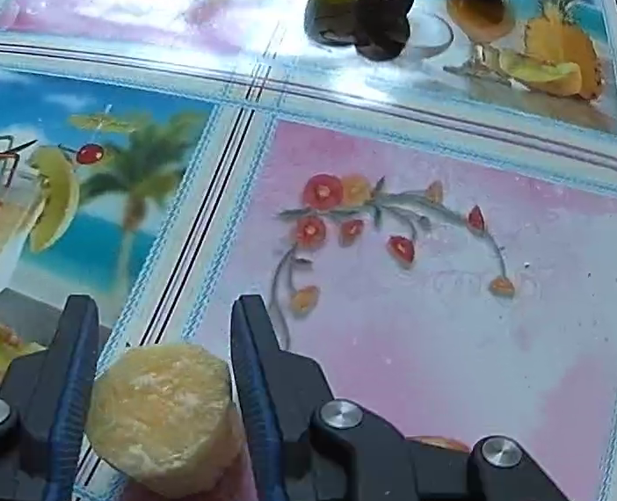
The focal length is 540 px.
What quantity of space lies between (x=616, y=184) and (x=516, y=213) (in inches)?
1.69

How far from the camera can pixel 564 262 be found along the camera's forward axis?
15.3 cm

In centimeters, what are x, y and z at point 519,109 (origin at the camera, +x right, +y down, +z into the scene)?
(7.6, -4.5, 17.6)

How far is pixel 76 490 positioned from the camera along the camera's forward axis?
0.400ft

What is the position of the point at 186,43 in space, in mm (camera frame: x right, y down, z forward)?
(-44, -79, 191)

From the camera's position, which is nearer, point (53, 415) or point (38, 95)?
point (53, 415)

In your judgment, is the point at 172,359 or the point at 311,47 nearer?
the point at 172,359

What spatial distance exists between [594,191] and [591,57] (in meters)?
0.062

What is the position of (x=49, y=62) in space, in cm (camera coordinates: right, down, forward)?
(-10.2, -7.5, 18.9)

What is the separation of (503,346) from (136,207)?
0.385 feet

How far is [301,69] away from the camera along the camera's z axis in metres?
0.184

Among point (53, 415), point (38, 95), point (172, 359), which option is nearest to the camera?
point (53, 415)

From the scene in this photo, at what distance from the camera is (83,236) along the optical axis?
0.158m

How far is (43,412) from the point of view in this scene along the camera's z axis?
0.075 metres

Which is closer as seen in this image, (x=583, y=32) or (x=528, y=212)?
(x=528, y=212)

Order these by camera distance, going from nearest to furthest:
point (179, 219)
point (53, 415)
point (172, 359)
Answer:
point (53, 415)
point (172, 359)
point (179, 219)

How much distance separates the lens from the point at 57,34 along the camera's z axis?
0.196 meters

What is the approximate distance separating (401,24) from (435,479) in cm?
16.2

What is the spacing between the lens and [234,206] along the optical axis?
162mm

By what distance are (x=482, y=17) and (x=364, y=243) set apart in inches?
4.37

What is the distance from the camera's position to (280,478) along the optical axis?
0.075m

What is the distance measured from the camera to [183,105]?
178 millimetres
